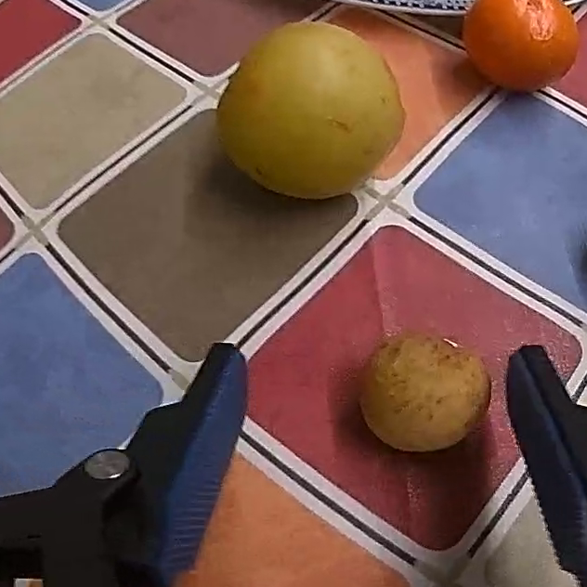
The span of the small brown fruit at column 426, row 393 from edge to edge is 0.028 metres.
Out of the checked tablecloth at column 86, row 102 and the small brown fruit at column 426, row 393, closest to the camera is the small brown fruit.
